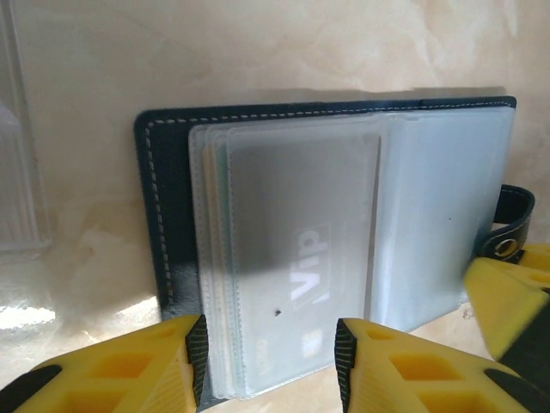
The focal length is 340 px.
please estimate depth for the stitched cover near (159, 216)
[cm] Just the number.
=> 9.5
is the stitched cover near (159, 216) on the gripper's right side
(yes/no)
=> No.
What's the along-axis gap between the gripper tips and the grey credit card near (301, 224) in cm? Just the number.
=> 2.8
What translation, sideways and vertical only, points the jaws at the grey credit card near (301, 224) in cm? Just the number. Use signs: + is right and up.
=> [0.9, 1.9]
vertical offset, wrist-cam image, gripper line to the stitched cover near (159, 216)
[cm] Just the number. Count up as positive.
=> 2.8
